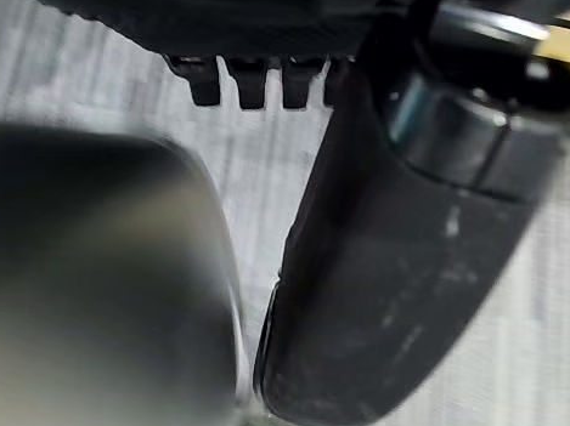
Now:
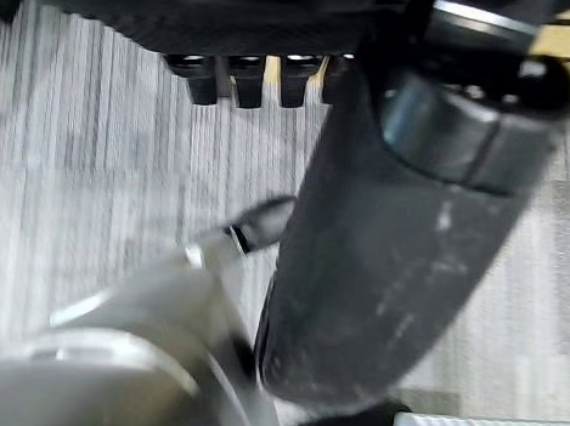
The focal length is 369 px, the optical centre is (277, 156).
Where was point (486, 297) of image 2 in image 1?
[503, 277]
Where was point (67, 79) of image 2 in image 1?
hidden
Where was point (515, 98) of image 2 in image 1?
on the gripper
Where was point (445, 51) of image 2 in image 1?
on the gripper
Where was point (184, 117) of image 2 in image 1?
hidden
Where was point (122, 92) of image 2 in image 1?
hidden
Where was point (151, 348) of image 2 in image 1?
hidden
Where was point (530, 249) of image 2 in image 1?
[540, 239]
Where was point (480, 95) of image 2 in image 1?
on the gripper
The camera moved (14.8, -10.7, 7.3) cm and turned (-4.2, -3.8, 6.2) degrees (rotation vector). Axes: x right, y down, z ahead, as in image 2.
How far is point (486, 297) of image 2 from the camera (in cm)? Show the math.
In image 1: (503, 277)
Lens distortion: small
Corrected for the turn = (503, 277) rotated by (4.2, 3.8, -6.2) degrees = (544, 226)
Shift in y = 226 - 297 = -71 px
Pixels from centre = 226 - 156 = 70 px
Depth = (focal length · move down - pixels from centre · move ahead) / shift = (369 · (-10.7) - 70 · 7.3) / (-71) = (-3948.3 - 511) / (-71) = -4459.3 / (-71) = 62.8 cm
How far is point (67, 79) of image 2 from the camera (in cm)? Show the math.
In image 1: hidden, so can't triangulate
Depth ≈ 66.1 cm
